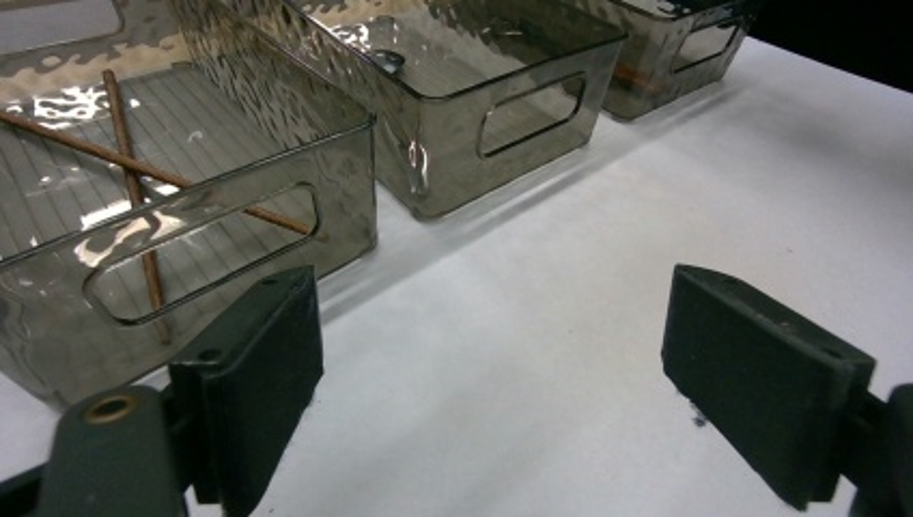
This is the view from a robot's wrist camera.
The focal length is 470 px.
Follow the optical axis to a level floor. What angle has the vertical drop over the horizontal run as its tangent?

47°

